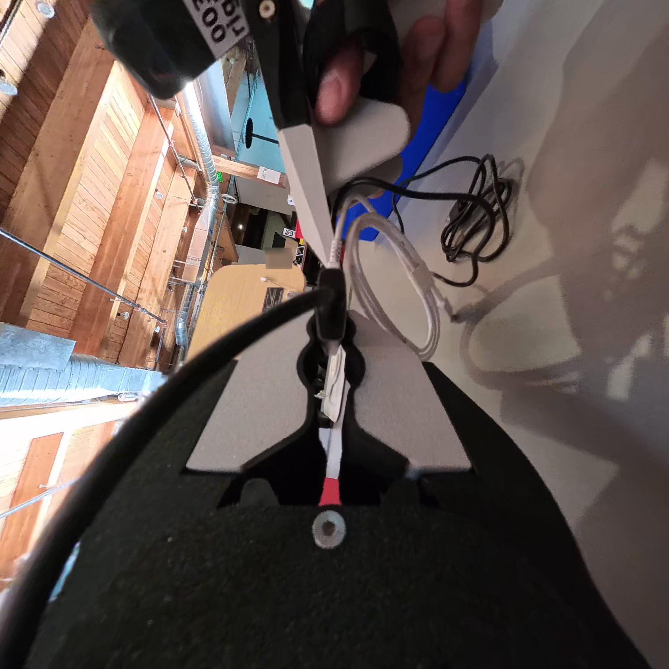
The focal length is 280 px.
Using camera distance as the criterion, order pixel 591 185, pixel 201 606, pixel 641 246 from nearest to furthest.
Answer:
pixel 201 606, pixel 641 246, pixel 591 185

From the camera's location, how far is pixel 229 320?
1.876 feet

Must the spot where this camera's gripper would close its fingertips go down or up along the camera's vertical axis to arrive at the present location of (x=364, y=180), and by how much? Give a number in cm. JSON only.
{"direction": "up", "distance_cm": 6.4}

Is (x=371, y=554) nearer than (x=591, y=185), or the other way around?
(x=371, y=554)

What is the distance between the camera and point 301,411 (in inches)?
2.98

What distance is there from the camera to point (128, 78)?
3.74 m

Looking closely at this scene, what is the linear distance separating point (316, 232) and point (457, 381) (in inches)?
5.74

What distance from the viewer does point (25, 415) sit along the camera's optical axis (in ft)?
8.28

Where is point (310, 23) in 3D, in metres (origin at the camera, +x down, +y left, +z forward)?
(-0.121, 0.009, 0.109)

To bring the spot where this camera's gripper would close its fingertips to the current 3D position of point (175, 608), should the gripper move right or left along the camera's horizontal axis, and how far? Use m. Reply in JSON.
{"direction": "left", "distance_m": 0.021}

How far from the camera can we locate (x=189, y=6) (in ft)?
0.47

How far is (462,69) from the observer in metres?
0.14

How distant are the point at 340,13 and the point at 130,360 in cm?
584.5

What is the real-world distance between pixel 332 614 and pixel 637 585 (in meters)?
0.12

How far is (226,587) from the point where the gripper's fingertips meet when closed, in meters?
0.11

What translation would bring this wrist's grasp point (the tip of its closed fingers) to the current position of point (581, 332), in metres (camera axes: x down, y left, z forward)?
(0.009, -0.111, -0.018)

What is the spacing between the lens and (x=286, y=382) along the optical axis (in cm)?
8.5

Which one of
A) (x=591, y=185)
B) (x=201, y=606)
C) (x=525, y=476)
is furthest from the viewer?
(x=591, y=185)

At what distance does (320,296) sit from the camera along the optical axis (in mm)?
87

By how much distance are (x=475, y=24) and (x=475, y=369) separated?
17.6cm

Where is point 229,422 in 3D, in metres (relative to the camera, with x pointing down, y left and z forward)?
(0.023, 0.027, 0.073)

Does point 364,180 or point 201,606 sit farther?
point 364,180

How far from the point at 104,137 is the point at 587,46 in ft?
16.76

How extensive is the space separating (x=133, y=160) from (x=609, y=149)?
5.61 m

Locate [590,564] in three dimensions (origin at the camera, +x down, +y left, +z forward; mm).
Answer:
(87, -97, 106)

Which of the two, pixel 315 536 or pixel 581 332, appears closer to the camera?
pixel 315 536

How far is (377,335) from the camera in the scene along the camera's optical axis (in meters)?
0.11
